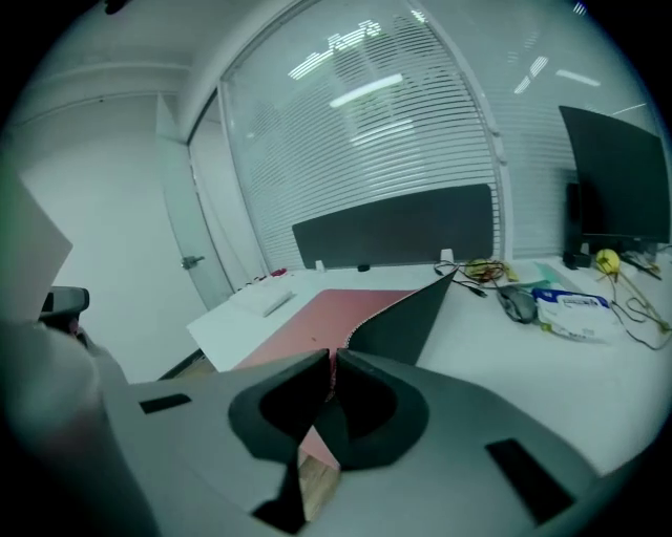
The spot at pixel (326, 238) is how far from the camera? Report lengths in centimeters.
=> approx. 67.4 cm
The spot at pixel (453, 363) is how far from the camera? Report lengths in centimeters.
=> approx. 18.7 cm
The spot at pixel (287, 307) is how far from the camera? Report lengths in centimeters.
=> approx. 49.4 cm
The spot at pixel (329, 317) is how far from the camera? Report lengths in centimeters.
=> approx. 38.8 cm
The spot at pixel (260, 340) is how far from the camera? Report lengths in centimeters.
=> approx. 35.9 cm
